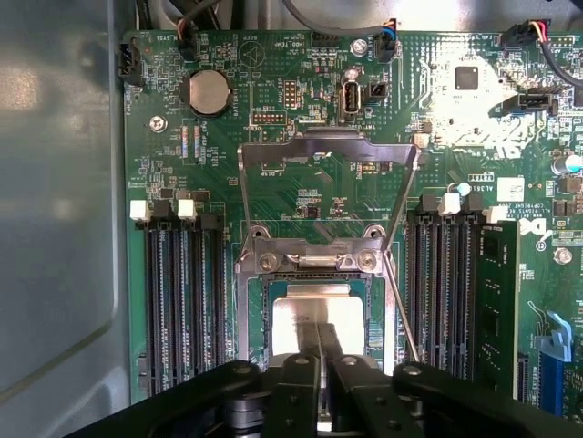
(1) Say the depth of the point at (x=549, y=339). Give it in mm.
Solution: Approx. 171 millimetres.
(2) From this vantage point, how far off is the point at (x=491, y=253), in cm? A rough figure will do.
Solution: Approx. 16 centimetres.
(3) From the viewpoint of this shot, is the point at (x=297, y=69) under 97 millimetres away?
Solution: No.
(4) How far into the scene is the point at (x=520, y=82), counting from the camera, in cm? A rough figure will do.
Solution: Approx. 17 centimetres.
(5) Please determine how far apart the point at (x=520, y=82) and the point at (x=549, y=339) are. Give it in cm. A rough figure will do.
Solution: Approx. 12 centimetres.
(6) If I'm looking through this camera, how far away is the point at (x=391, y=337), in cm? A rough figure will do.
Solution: Approx. 17 centimetres.
